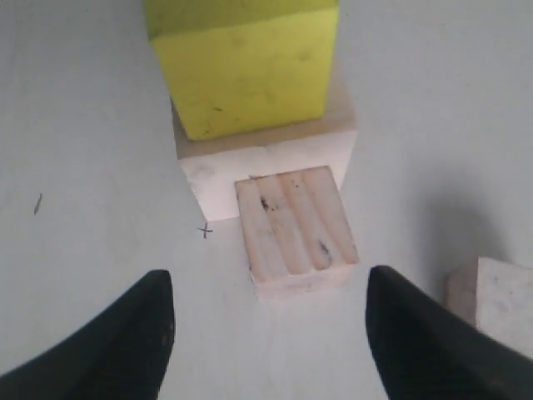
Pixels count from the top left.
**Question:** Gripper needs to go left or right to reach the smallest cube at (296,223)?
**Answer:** Right

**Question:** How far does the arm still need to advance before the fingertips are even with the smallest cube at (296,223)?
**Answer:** 72 millimetres

